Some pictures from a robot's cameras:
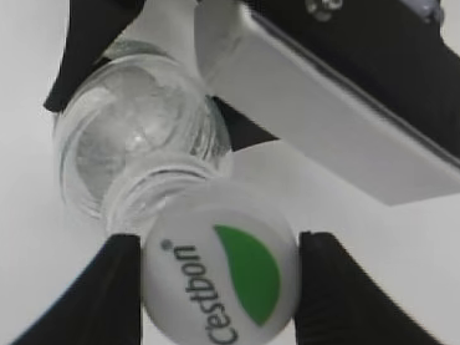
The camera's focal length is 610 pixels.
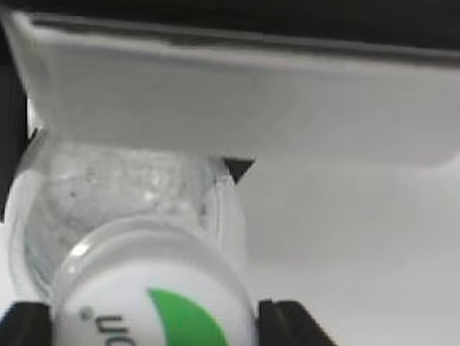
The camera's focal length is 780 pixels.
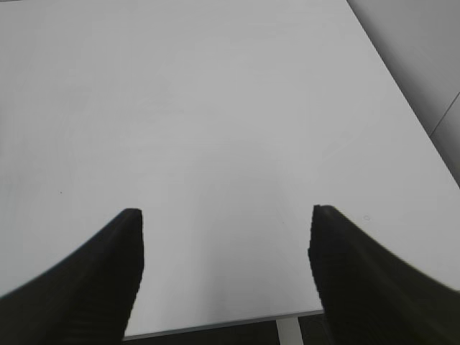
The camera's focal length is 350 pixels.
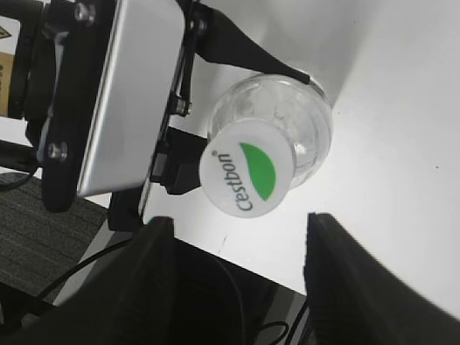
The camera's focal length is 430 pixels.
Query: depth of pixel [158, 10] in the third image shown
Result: 60.7 centimetres
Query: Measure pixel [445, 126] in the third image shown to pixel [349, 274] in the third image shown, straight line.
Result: 45.5 centimetres
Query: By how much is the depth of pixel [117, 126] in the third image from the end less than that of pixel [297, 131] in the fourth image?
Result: 7.8 centimetres
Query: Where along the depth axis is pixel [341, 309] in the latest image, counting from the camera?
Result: 8.6 centimetres
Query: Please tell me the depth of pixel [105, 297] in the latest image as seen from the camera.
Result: 8.1 centimetres
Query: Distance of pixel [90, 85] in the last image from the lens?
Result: 13.2 centimetres
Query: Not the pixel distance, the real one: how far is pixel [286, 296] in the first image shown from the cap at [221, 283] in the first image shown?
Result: 1.3 centimetres
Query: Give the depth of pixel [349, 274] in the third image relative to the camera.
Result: 8.8 centimetres
